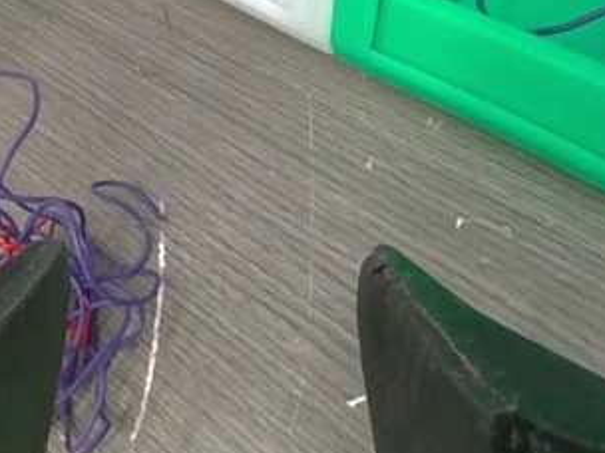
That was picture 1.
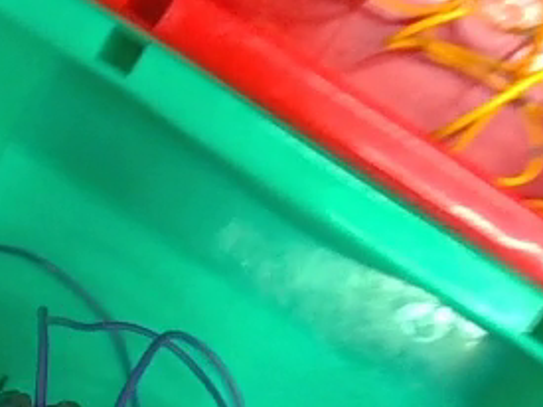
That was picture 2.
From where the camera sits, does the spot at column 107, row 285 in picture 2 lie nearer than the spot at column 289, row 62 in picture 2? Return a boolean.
False
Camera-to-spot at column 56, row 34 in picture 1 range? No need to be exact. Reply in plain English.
0.35 m from the camera.
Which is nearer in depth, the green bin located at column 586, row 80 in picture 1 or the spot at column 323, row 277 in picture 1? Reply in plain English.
the green bin located at column 586, row 80 in picture 1
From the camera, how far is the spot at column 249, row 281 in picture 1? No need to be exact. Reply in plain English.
Close to 0.27 m.
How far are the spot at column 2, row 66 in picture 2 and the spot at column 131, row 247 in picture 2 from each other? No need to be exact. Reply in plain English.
It comes to 0.07 m.
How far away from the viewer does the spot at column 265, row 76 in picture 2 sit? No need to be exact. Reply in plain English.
It's 0.15 m away.
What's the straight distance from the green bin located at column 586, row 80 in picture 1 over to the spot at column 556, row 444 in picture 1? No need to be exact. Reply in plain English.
Straight line: 0.16 m.
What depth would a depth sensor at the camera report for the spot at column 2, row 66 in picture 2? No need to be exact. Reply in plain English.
Around 0.17 m.
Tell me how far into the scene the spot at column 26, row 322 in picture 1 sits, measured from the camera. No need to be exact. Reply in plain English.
Roughly 0.12 m.
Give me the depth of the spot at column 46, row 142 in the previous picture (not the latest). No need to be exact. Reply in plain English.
Roughly 0.33 m.
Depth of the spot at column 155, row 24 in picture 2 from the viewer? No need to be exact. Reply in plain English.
Close to 0.15 m.
